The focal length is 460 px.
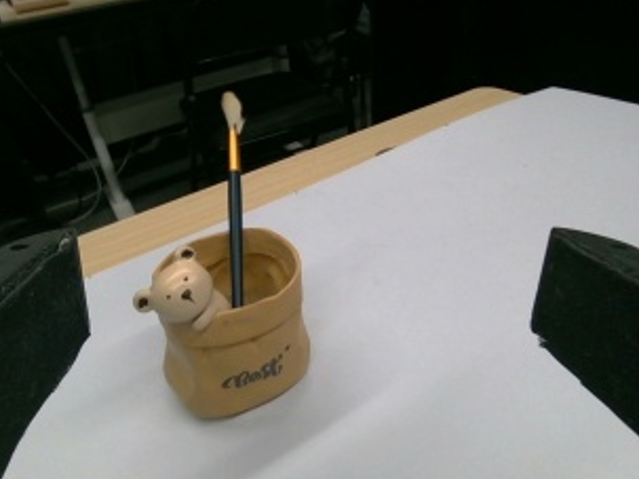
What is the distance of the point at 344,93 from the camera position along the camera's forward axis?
124.1 centimetres

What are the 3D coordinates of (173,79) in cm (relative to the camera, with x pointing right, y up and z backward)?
(-54.0, 59.2, -164.9)

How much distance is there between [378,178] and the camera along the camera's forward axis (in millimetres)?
445

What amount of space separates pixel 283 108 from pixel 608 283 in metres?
1.19

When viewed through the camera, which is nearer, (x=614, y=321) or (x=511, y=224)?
(x=614, y=321)

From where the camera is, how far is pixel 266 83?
1379 mm

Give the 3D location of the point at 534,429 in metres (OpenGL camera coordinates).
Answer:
(0.106, -0.094, -0.235)

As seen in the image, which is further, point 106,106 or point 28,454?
point 106,106

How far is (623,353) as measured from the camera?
8.0 cm

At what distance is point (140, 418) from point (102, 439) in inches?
0.84

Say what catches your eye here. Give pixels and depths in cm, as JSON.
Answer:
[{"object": "cup", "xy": [239, 338], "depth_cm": 21.3}]

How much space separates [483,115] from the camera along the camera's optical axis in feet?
1.80

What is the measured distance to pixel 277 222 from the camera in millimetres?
391

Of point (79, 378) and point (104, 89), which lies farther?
point (104, 89)

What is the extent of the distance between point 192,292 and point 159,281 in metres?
0.01

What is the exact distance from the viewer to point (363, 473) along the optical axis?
21.8 centimetres

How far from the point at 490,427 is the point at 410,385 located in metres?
0.04

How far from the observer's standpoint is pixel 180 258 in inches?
7.69
